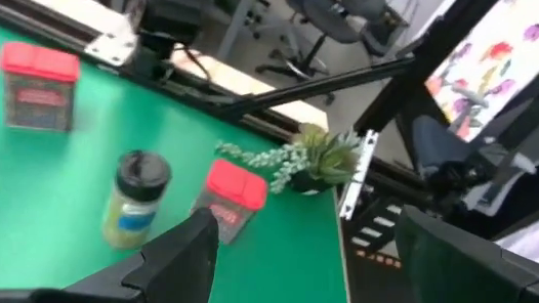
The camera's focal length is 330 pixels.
How much jaw opening does the small jar seen at (143,174) require?
A) 6.1 inches B) 3.1 inches C) 12.3 inches D) 1.5 inches
D) 1.5 inches
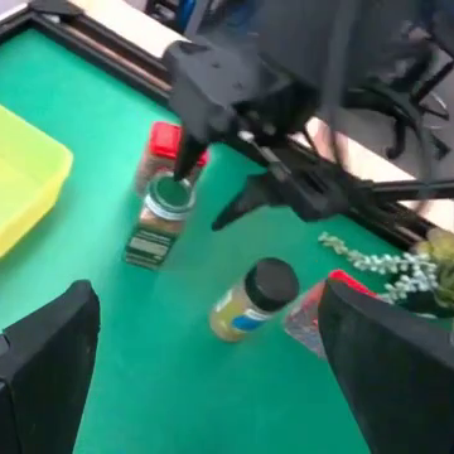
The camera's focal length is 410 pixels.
How much jaw opening does the spice jar seen at (170,194) require?
A) 6.7 inches B) 1.6 inches C) 3.2 inches
B) 1.6 inches
